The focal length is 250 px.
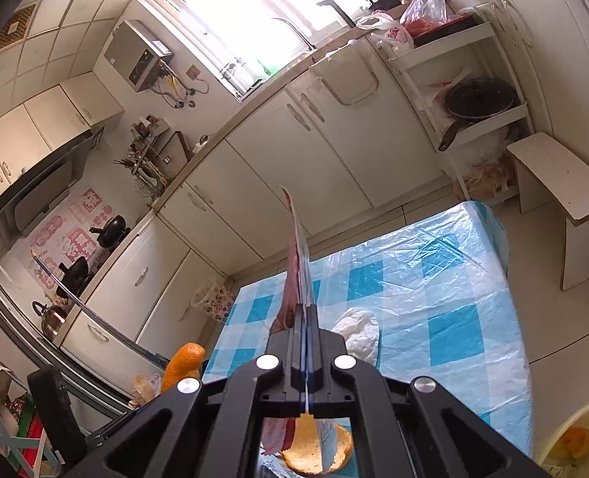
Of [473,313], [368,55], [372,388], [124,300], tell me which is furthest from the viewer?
[124,300]

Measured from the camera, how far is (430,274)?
26.7 centimetres

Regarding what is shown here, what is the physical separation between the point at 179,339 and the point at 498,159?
1.714 meters

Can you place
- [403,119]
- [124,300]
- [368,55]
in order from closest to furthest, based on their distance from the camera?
[368,55]
[403,119]
[124,300]

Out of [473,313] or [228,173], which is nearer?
[473,313]

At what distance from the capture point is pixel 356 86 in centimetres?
70.0

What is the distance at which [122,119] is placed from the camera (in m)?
1.578

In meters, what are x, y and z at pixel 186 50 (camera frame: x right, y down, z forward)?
(-0.734, -1.260, 1.215)

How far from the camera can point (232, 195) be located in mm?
1254

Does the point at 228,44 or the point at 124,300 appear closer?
the point at 124,300

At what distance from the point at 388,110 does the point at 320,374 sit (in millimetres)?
967

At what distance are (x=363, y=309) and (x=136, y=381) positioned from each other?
46.51 inches

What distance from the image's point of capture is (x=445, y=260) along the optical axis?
263 mm

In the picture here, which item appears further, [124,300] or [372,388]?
[124,300]

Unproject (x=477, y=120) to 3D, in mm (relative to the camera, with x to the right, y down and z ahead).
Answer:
(548, -372, 557)

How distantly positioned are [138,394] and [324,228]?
126.9 cm

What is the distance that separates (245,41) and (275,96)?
0.807 metres

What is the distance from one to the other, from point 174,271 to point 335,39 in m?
1.450

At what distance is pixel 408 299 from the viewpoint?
26.6 cm

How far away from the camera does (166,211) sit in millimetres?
1425

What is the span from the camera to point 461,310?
20.6 centimetres

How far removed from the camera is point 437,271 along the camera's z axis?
0.261 meters

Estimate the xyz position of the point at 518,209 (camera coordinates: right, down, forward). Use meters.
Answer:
(0.778, -0.116, 0.620)
